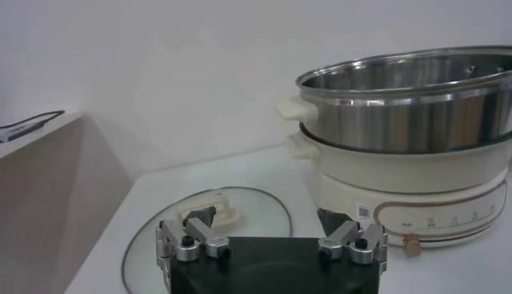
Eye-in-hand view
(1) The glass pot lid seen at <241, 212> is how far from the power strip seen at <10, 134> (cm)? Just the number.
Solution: 42.4
